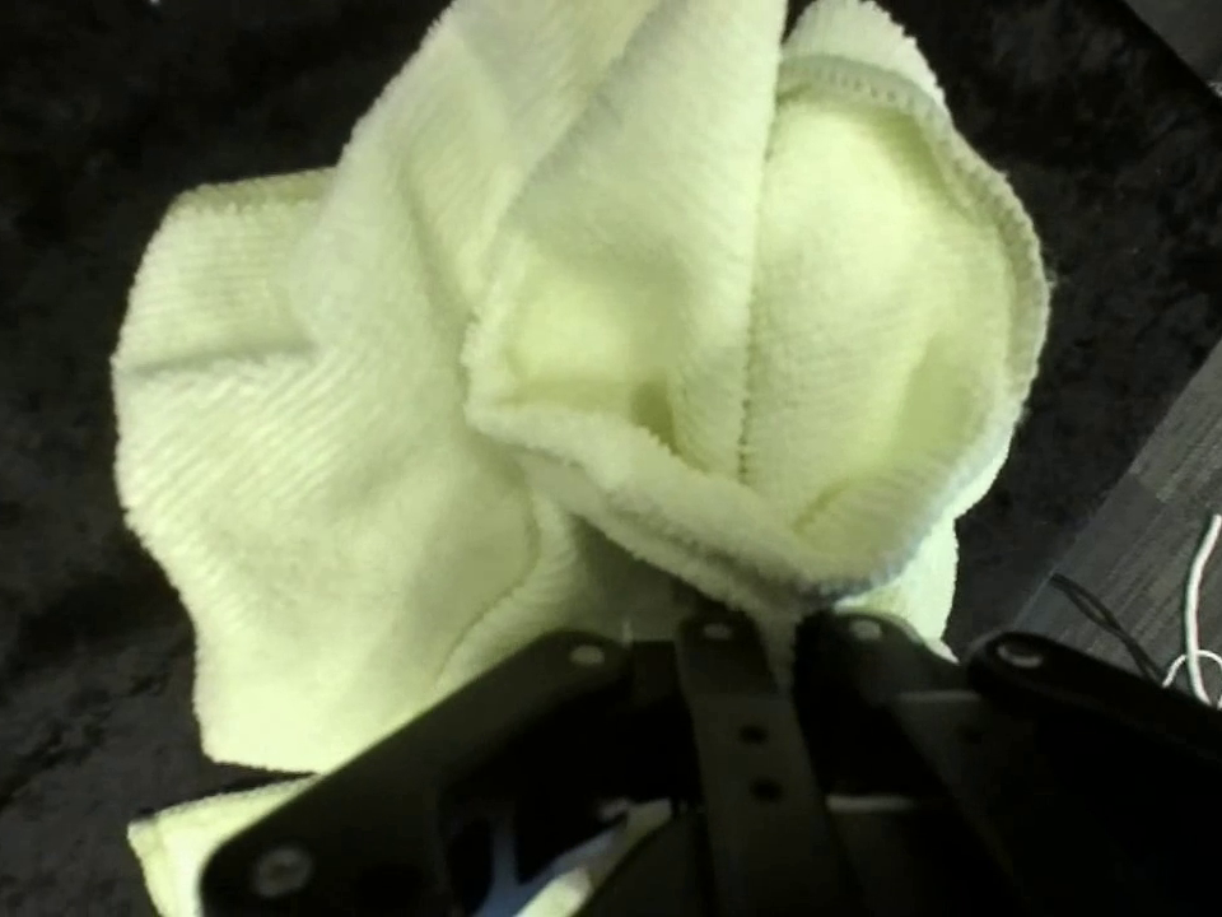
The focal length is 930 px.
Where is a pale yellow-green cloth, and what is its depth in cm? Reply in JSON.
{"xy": [591, 352], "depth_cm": 14.3}
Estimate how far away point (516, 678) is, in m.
0.115
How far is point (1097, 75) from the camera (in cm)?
18.4
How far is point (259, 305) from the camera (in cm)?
14.7
